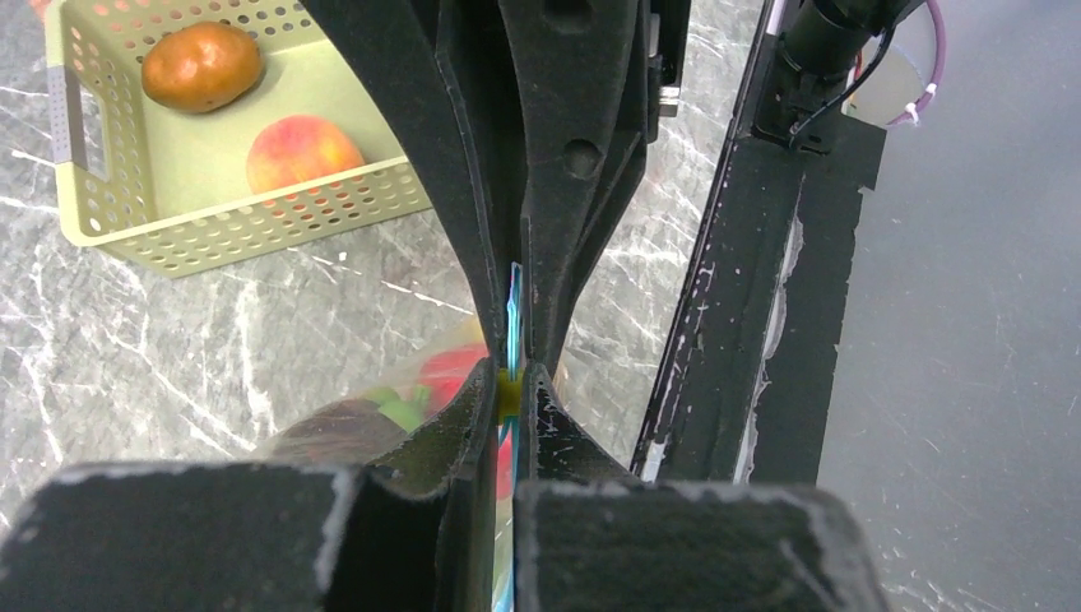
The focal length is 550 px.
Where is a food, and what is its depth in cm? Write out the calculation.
Pixel: (204, 63)
Opposite edges: (144, 91), (255, 46)
Apparent span = sqrt((255 - 144)^2 + (91 - 46)^2) = 120 px
Real span ≈ 8.8 cm
Depth = focal length * real span / apparent span = 550 * 8.8 / 120 = 40.3 cm
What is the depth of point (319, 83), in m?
0.471
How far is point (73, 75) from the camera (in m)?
0.379
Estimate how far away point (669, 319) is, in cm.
41.9
